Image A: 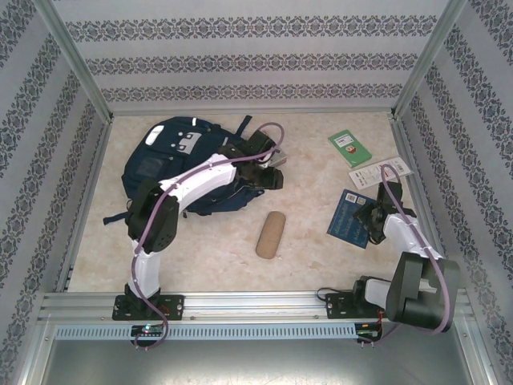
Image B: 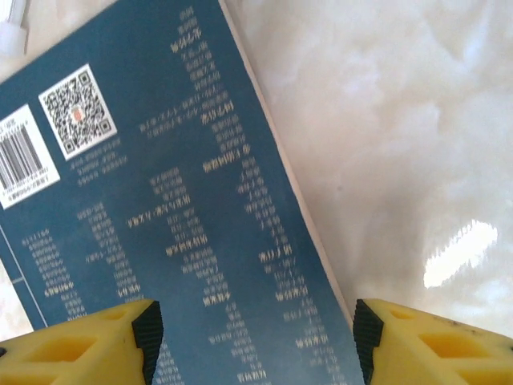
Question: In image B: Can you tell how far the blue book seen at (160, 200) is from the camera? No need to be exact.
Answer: 108 millimetres

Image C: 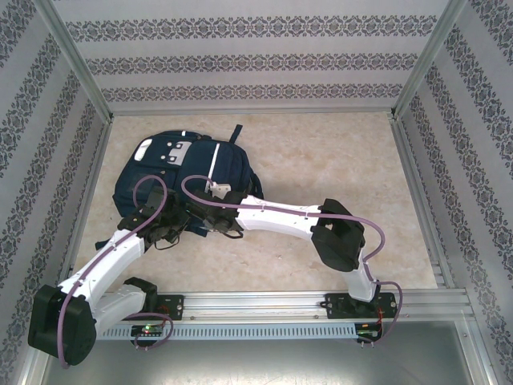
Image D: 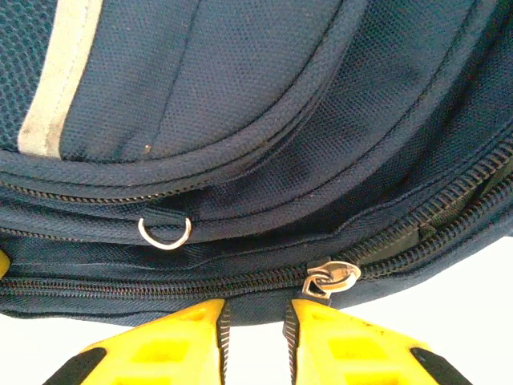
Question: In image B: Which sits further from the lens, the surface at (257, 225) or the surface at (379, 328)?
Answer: the surface at (257, 225)

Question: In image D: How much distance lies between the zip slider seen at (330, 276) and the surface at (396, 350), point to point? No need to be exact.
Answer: 31 millimetres

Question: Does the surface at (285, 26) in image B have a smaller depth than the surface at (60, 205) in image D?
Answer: no

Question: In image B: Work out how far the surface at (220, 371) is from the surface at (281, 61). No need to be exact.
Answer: 108 millimetres

